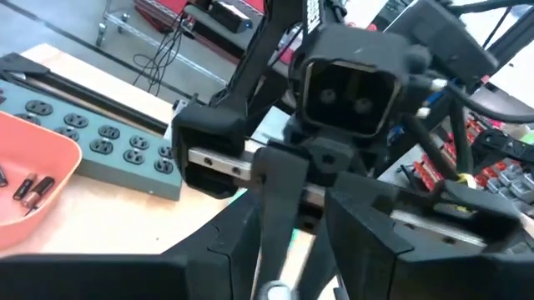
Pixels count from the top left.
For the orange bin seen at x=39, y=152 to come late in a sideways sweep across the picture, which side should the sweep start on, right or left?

right

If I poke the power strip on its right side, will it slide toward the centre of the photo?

no

